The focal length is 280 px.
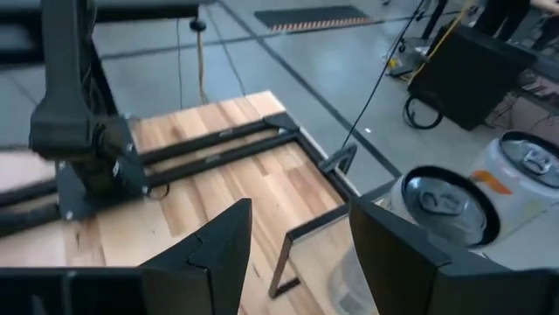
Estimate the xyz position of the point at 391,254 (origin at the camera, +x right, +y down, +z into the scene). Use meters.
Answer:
(0.031, 0.025, 0.075)

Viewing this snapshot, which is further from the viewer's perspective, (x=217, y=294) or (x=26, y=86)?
(x=26, y=86)

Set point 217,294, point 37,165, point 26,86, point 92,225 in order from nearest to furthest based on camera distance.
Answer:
point 217,294 → point 92,225 → point 37,165 → point 26,86

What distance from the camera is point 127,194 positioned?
44.9 centimetres

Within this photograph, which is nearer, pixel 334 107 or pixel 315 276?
pixel 315 276

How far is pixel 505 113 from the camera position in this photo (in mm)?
2157

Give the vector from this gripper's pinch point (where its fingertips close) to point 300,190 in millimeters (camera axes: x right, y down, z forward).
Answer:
(32, 38, 415)

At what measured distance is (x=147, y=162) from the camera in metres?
0.506

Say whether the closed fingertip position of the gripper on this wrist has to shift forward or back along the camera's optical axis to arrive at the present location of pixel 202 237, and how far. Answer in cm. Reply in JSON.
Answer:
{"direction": "back", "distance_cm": 3.8}

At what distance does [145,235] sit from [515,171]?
448 mm

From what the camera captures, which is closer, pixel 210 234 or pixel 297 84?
pixel 210 234

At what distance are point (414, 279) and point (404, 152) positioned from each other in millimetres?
1970

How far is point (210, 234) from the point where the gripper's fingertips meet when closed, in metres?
0.045

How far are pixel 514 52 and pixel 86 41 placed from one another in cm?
233.6

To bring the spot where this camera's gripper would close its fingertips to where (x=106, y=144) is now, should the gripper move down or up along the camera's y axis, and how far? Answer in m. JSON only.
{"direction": "up", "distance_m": 0.038}

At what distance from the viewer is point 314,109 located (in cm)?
206.1

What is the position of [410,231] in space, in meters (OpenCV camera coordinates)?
(0.036, 0.019, 0.075)

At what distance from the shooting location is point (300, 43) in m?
2.749

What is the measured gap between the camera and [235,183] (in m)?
0.517

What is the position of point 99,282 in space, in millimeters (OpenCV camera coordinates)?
(-22, 15, 35)

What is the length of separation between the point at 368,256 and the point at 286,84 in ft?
7.344

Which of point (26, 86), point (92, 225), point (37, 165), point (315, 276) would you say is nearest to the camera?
point (315, 276)

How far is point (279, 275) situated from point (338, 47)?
2826mm

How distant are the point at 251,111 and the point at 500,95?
2.019 m

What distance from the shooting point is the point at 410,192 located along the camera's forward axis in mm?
161

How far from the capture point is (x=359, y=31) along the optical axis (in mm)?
3121

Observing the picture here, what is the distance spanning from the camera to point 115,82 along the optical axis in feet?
6.538
